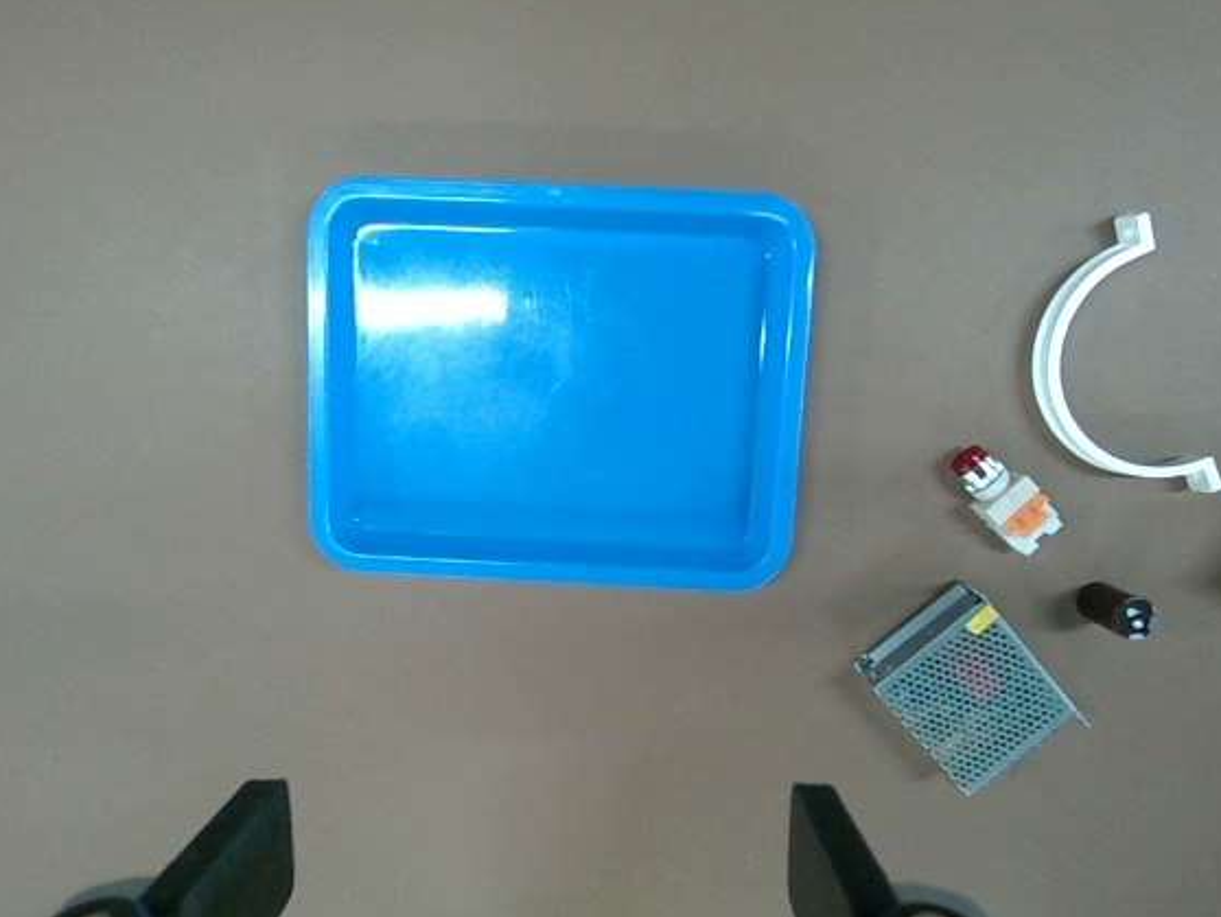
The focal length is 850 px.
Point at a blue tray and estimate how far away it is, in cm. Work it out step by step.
Position in the image: (559, 370)
Opposite edges: (309, 371), (801, 394)
Size in the image = √((801 − 309)² + (394 − 371)²) = 493 px
True size ≈ 33.3 cm
Depth = focal length × true size ÷ size in the image = 850 × 33.3 ÷ 493 = 57.4 cm
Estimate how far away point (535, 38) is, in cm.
55.9
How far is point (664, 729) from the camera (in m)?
0.64
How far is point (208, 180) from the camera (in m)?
0.58
